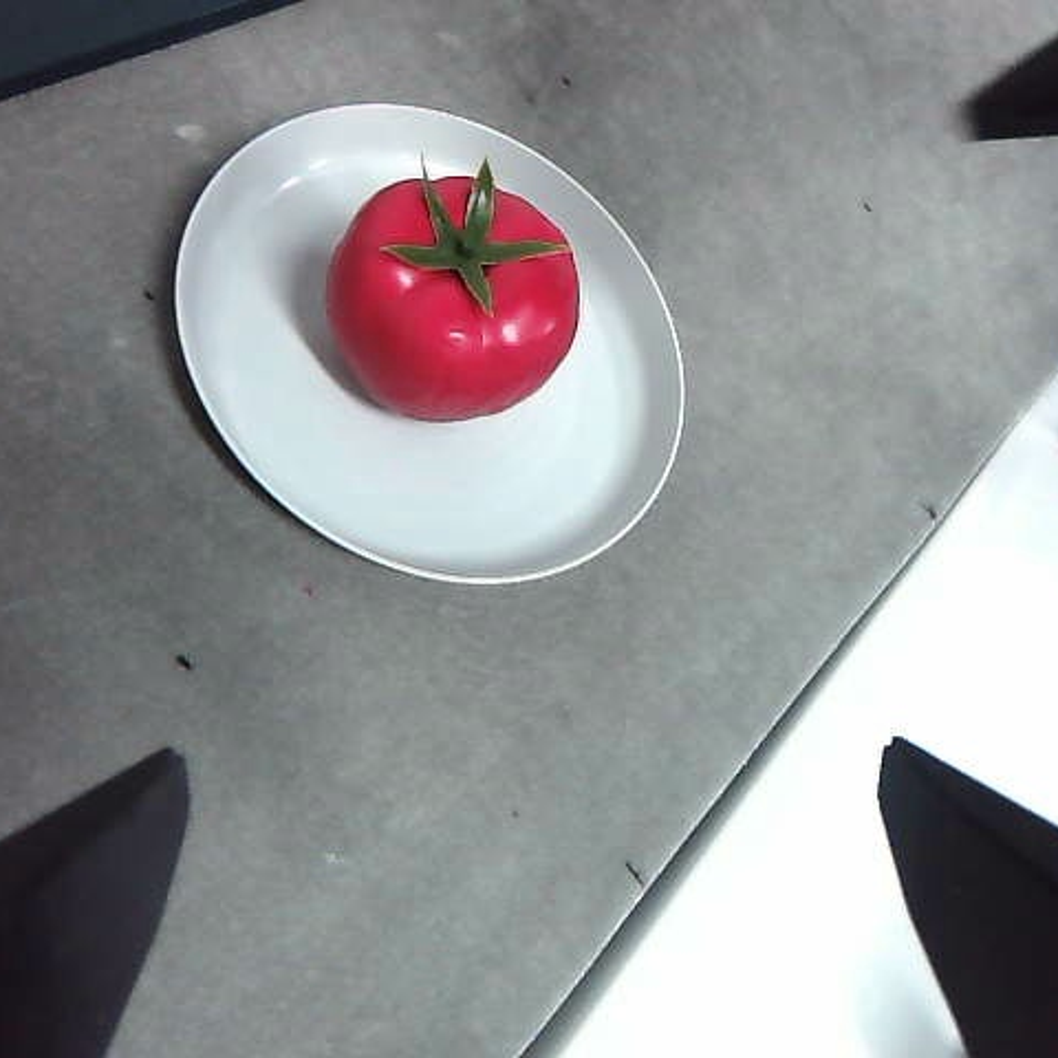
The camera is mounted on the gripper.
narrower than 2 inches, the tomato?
no
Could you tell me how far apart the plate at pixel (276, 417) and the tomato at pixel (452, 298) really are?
2.8 inches
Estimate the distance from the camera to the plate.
12.9 inches
